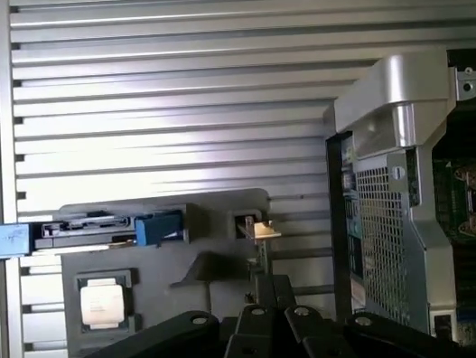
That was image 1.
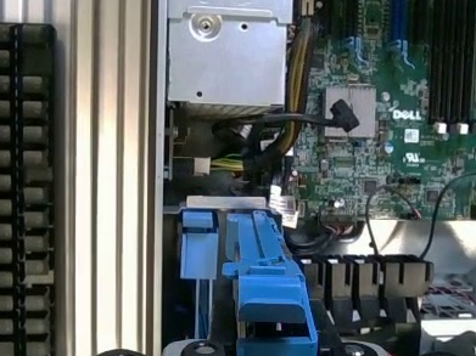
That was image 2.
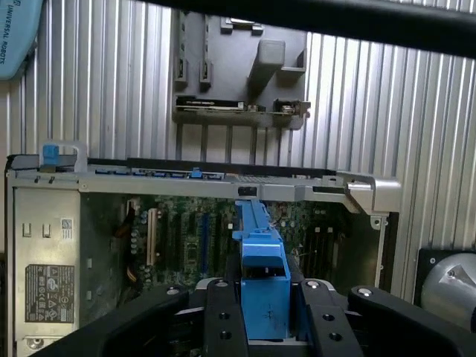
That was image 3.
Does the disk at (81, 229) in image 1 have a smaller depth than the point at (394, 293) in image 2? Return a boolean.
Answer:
True
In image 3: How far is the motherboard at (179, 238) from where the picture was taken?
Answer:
Roughly 46.1 cm.
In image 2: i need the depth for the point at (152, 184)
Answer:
Roughly 25.4 cm.
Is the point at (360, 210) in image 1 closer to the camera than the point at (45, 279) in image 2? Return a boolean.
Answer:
True
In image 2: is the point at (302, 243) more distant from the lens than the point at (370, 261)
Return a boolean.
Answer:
True
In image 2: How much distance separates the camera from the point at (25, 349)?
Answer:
Roughly 38.6 cm.
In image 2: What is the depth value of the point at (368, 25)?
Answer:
Roughly 41.6 cm.
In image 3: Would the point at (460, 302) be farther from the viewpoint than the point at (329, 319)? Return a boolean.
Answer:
True
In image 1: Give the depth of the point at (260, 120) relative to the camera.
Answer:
Roughly 37.8 cm.
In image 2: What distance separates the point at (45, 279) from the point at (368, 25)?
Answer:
Roughly 34.8 cm.
